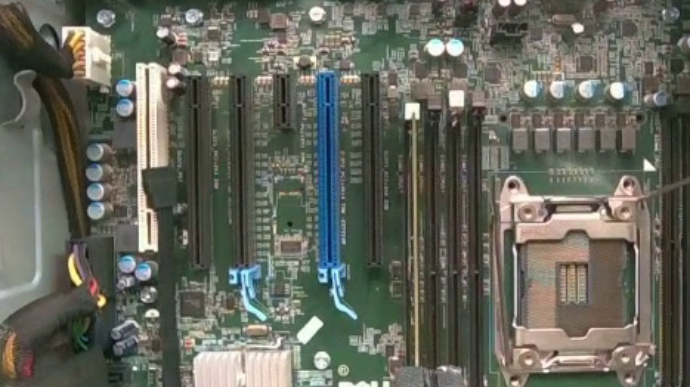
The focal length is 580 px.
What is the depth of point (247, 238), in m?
0.269
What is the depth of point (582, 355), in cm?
27.6
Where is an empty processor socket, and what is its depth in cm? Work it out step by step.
Position in the image: (574, 284)
Endpoints: (570, 197), (574, 371)
Apparent size = √((574 - 570)² + (371 - 197)²) = 174 px
Physical size ≈ 8.3 cm
Distance = focal length · physical size / apparent size = 580 · 8.3 / 174 = 27.7 cm
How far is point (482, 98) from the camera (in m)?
0.259
